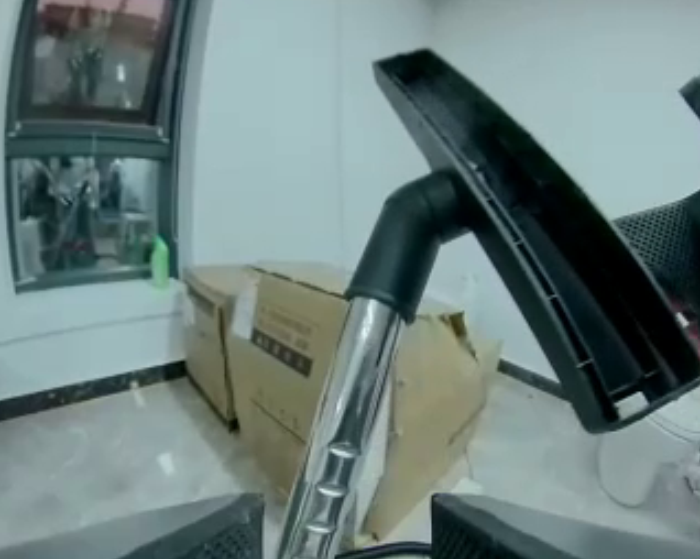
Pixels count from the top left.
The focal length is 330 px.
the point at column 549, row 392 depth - 171.6 cm.
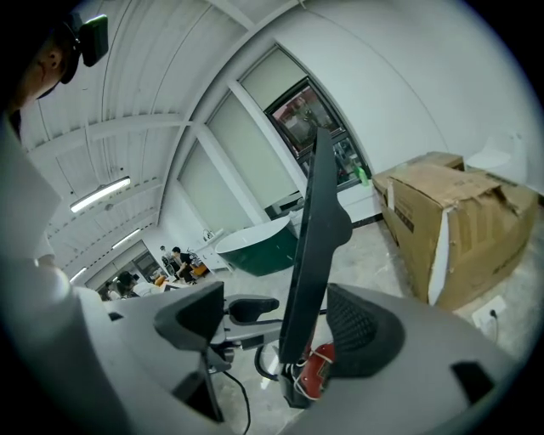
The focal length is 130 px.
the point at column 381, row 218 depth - 122.4 cm.
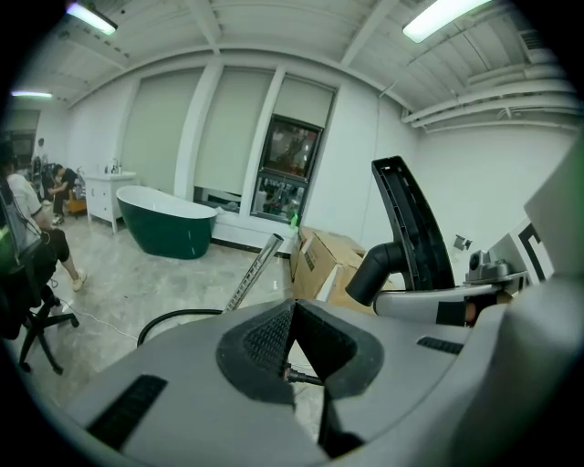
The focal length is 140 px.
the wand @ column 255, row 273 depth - 32.7 cm.
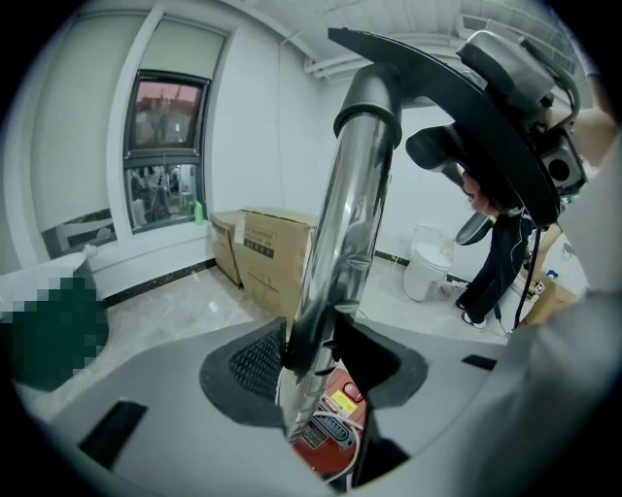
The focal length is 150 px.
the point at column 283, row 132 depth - 145.6 cm.
